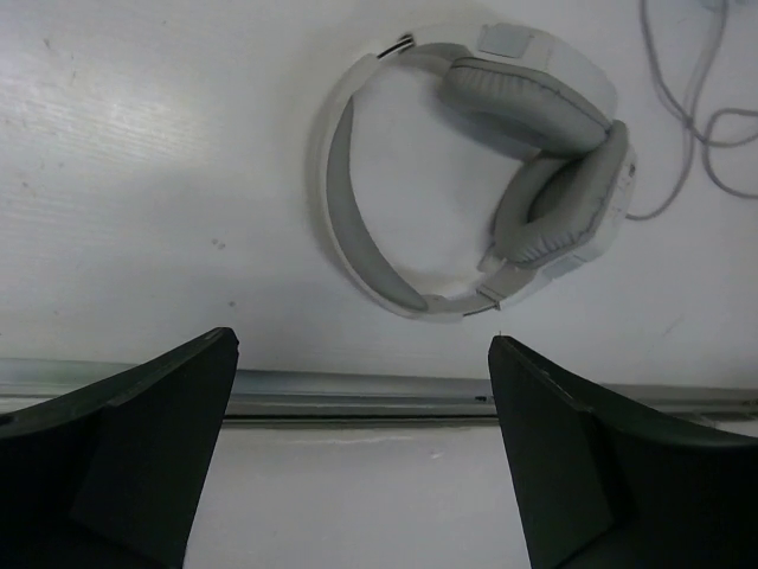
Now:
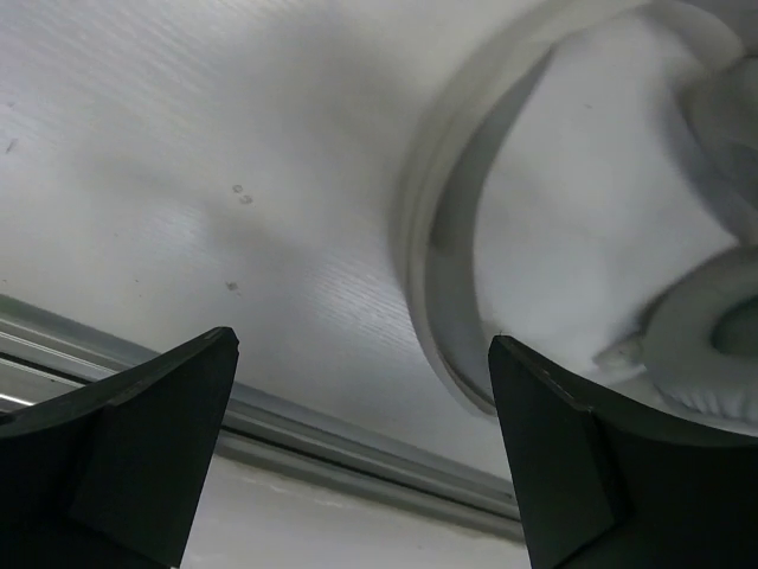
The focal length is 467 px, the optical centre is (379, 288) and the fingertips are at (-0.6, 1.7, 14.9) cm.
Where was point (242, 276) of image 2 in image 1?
[236, 295]
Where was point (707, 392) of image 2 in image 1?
[528, 246]
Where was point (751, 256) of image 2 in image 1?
[531, 167]
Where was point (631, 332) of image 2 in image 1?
[491, 241]
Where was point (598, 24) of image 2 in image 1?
[369, 80]
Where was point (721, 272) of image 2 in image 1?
[519, 181]
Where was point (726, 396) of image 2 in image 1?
[540, 244]
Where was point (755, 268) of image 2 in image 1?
[534, 172]
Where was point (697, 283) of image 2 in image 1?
[509, 194]
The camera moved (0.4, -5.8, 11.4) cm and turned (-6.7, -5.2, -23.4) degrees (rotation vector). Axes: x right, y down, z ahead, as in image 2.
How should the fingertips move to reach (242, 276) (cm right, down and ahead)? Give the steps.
In image 1: (236, 295)
Lens distortion: small
With the camera's turn undone = (236, 295) rotated by (6.7, 5.2, 23.4) degrees = (299, 194)
Shift in y = 194 - 276 = -82 px
Pixels from centre = 194 - 288 = -94 px
Depth = (focal length × move down - pixels from centre × move ahead) / shift = (467 × (-5.8) - (-94) × 11.4) / (-82) = (-2708.6 - (-1071.6)) / (-82) = -1637 / (-82) = 20.0 cm
Right of the camera = (x - centre x) × depth / focal length = (242 - 379) × 20.0 / 467 = -5.9 cm
Down from the camera = (y - centre y) × depth / focal length = (276 - 288) × 20.0 / 467 = -0.5 cm
Offset = (right, down, depth) - fingertips = (-5.9, -0.5, 20.0) - (-0.6, 1.7, 14.9) = (-5.3, -2.2, 5.1) cm
Would the fingertips close on that exact spot? no
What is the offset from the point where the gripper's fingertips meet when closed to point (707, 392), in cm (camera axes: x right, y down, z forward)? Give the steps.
In image 1: (528, 246)
Lens distortion: small
With the camera's turn undone = (528, 246) rotated by (6.7, 5.2, 23.4) degrees = (593, 264)
Shift in y = 264 - 392 = -128 px
Pixels from centre = 264 - 288 = -24 px
Depth = (focal length × move down - pixels from centre × move ahead) / shift = (467 × (-5.8) - (-24) × 11.4) / (-128) = (-2708.6 - (-273.6)) / (-128) = -2435 / (-128) = 19.0 cm
Right of the camera ≈ 13.5 cm
Down from the camera ≈ 4.3 cm
Offset = (right, down, depth) - fingertips = (13.5, 4.3, 19.0) - (-0.6, 1.7, 14.9) = (14.1, 2.6, 4.1) cm
Would the fingertips close on that exact spot? no
